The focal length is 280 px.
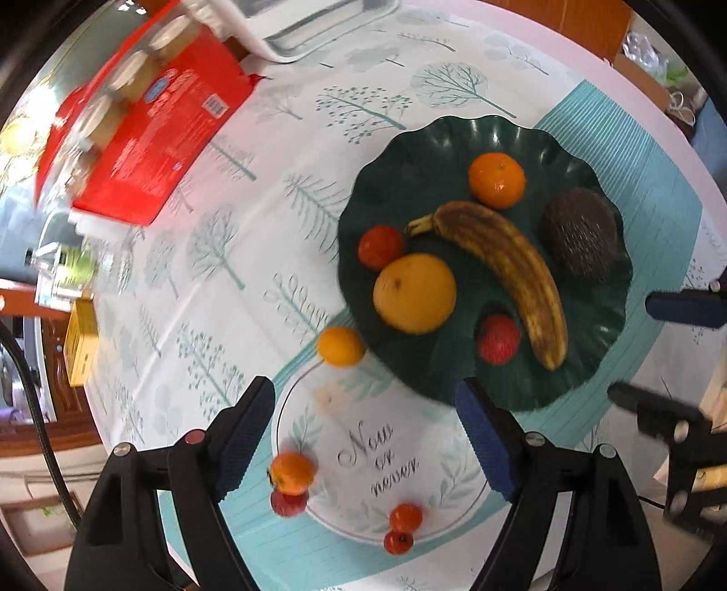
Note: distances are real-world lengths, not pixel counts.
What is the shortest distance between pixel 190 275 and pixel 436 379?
292 mm

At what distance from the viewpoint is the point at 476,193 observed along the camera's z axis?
0.610 feet

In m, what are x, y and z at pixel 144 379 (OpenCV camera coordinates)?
(-0.316, 0.104, 0.306)

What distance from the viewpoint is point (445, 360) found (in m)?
0.194

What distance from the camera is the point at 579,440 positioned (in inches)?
6.53

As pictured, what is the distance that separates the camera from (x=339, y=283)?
8.12 inches

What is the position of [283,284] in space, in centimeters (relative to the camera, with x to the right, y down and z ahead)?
(-7.3, -2.2, 25.1)

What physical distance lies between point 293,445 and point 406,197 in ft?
0.792

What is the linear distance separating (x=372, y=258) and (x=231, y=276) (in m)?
0.163

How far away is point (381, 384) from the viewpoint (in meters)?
0.219

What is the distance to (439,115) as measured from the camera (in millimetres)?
224

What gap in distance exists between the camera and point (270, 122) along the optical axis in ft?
0.927

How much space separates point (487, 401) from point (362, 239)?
141 millimetres

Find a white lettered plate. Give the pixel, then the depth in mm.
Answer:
(364, 455), 216 mm

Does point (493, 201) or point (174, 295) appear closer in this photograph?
point (493, 201)

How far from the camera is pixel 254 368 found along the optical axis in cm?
25.2

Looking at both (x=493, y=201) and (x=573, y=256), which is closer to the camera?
(x=573, y=256)

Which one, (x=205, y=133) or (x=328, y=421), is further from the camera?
(x=205, y=133)
